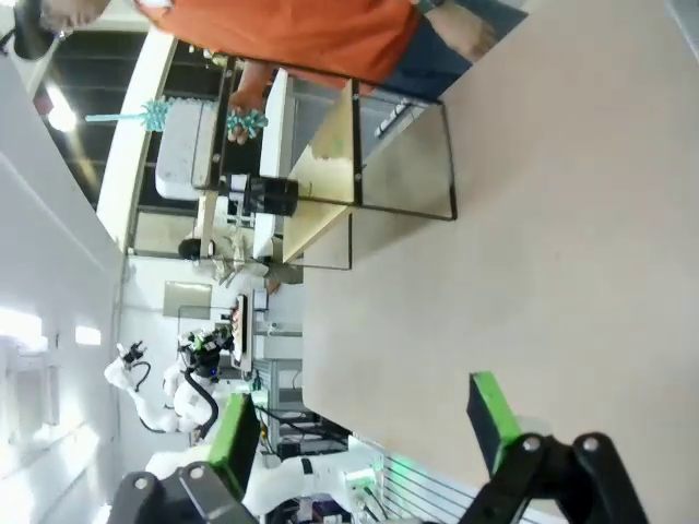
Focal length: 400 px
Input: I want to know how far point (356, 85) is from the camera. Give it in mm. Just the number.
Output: 523
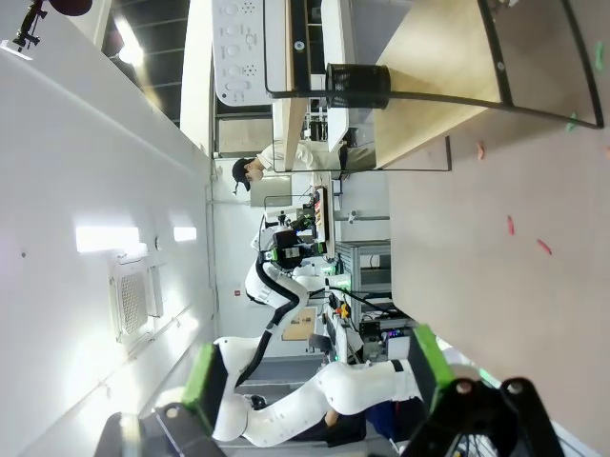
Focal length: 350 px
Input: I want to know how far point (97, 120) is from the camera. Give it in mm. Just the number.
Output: 2287
